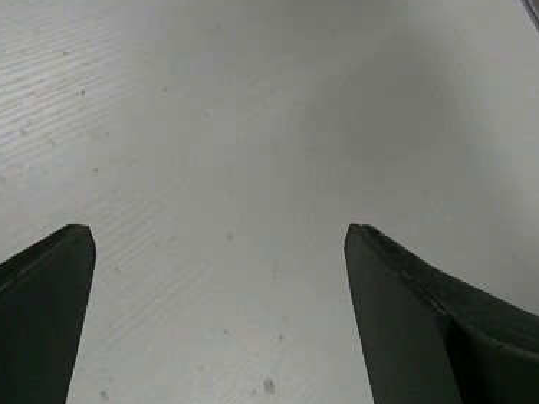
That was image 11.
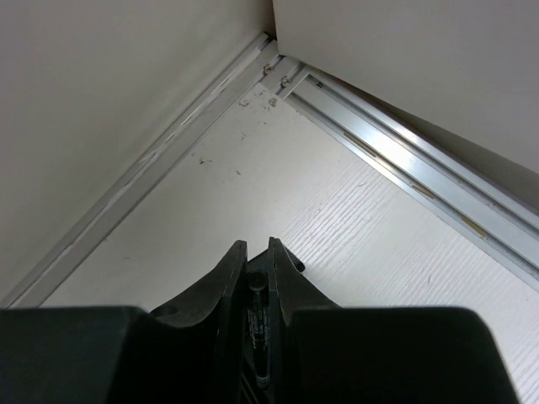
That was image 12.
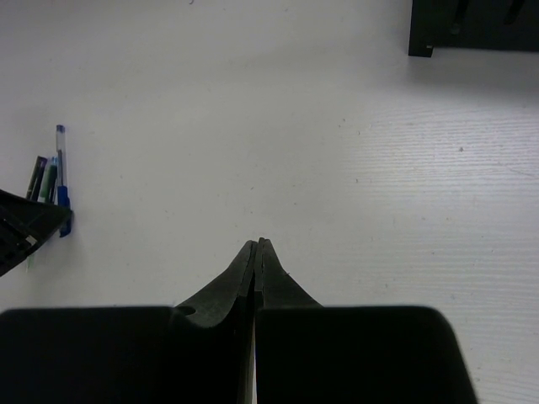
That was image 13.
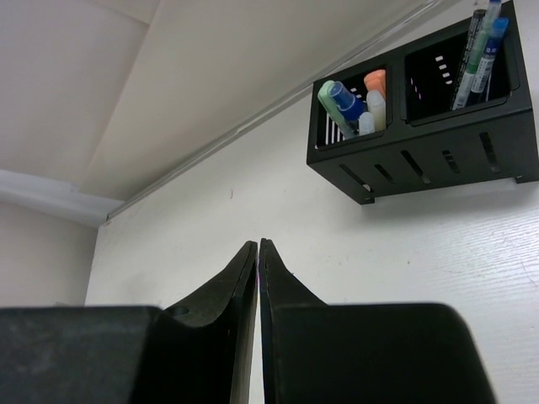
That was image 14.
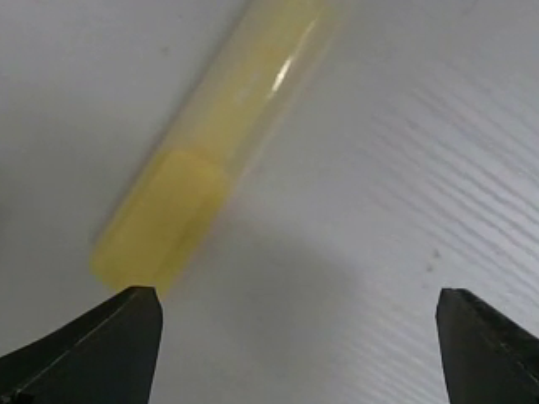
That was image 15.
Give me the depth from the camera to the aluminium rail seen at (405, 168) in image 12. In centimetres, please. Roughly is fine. Approximately 33cm.
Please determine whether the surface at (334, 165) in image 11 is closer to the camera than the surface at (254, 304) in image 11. nope
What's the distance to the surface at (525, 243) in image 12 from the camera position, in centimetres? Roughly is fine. Estimated at 29cm.
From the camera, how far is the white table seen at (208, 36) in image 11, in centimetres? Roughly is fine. The white table seen at (208, 36) in image 11 sits about 34cm away.
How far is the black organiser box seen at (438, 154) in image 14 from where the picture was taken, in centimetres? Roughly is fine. I'd estimate 29cm.
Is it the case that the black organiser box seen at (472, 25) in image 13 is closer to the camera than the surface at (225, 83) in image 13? yep
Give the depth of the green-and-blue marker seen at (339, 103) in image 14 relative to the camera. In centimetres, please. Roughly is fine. 32cm.
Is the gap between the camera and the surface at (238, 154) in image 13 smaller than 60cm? yep
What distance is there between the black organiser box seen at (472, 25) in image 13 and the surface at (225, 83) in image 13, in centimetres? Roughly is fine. Approximately 23cm.
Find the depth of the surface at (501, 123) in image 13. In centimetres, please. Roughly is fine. Looks like 26cm.
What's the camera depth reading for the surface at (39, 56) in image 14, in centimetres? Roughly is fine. The depth is 51cm.
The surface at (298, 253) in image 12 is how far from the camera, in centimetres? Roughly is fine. The surface at (298, 253) in image 12 sits about 32cm away.
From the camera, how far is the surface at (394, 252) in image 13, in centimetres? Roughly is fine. The surface at (394, 252) in image 13 sits about 28cm away.
